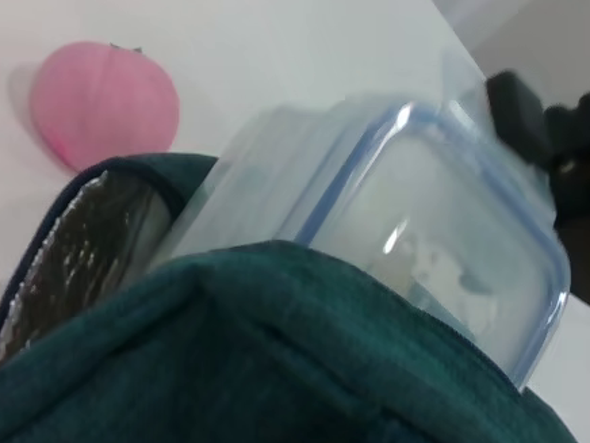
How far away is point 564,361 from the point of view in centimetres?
59.6

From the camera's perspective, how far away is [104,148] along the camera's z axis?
0.383m

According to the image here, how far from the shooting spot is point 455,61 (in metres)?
0.752

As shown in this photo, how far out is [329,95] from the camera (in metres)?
0.576

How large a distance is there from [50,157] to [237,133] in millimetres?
121

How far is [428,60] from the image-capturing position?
71.5 cm

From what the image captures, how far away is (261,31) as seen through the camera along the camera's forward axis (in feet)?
1.842

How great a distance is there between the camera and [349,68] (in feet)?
2.018

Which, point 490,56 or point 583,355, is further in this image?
point 490,56

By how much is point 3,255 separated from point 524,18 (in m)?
1.327

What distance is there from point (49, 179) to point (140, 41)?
0.417 feet

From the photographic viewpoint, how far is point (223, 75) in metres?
0.508

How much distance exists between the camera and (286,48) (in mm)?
572

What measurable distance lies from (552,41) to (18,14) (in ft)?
4.064

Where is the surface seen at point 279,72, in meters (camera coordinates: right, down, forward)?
(-0.010, -0.098, 0.549)

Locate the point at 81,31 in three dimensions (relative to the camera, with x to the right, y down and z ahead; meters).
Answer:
(-0.111, -0.099, 0.445)

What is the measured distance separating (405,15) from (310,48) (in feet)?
0.565

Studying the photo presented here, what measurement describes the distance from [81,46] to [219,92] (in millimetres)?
119

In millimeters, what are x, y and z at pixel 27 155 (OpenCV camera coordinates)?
(-119, -29, 378)
